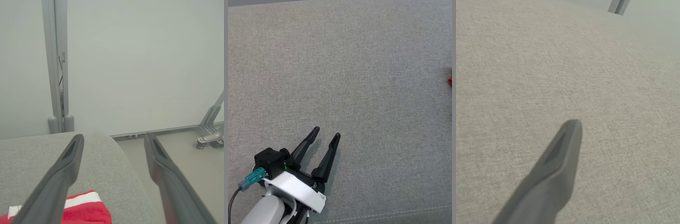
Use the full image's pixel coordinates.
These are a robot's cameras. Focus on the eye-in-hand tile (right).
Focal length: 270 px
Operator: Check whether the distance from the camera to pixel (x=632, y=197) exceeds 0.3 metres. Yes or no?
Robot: No.
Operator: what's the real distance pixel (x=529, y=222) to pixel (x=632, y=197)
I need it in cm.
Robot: It's about 11.5 centimetres.
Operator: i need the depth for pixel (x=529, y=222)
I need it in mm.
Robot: It's roughly 74 millimetres from the lens.
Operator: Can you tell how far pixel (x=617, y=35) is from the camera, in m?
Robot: That's 0.360 metres.
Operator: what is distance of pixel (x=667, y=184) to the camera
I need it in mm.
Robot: About 189 millimetres.
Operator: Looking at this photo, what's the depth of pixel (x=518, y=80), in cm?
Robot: Its depth is about 21.9 centimetres.
